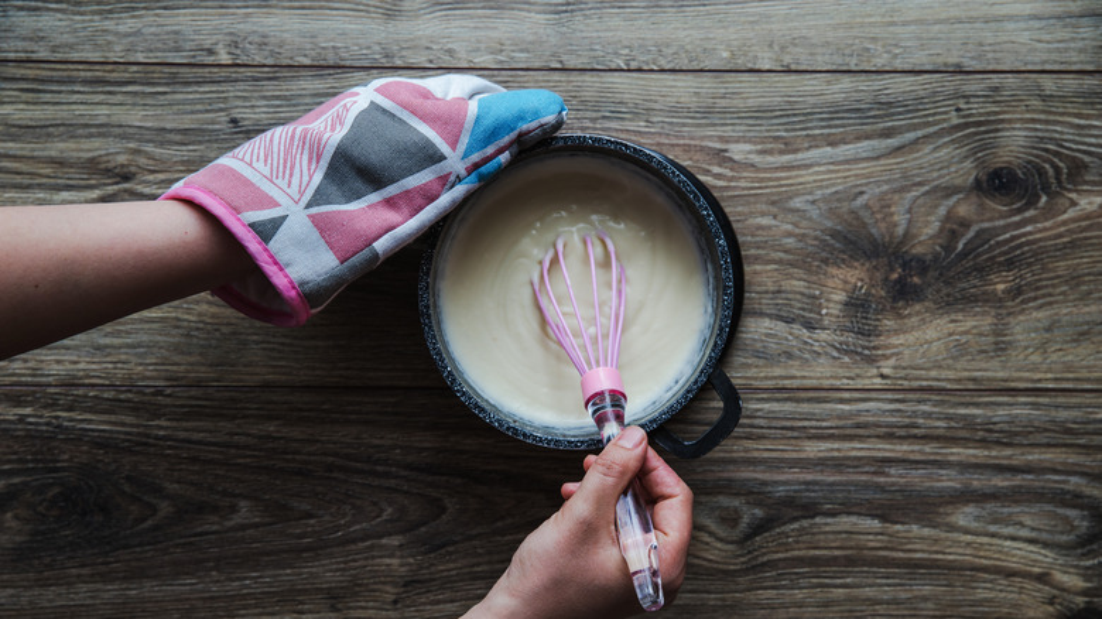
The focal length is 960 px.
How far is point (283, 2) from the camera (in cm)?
70.7
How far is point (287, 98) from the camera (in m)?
0.703
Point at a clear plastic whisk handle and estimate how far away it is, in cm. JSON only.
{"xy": [632, 513], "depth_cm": 57.4}
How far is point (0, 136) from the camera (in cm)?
69.9
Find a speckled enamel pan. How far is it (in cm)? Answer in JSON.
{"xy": [715, 341], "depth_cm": 61.4}
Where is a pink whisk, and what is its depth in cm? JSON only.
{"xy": [605, 397], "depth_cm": 59.9}
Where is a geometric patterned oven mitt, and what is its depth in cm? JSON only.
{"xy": [359, 183], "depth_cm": 61.3}
